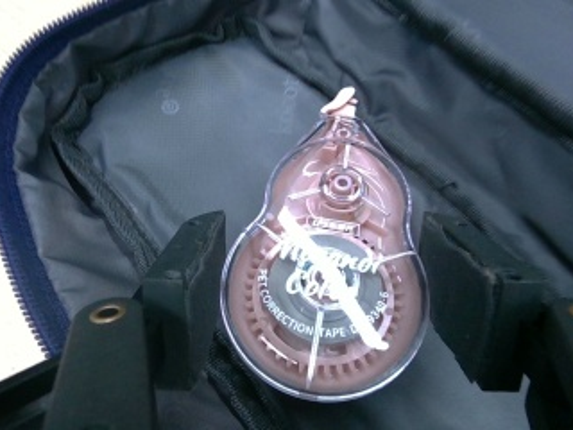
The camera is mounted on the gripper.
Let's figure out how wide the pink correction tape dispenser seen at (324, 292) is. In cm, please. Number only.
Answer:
4
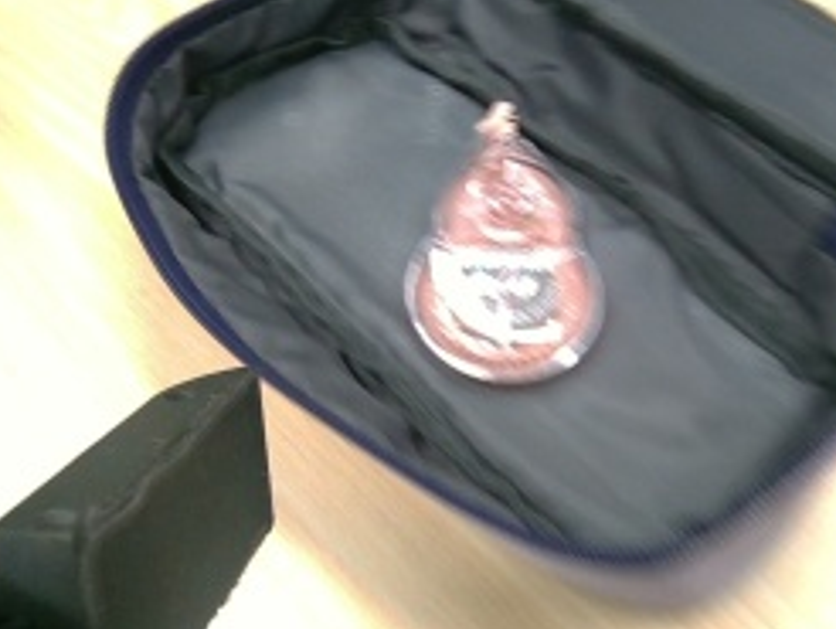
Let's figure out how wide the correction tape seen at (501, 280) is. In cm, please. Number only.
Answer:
6
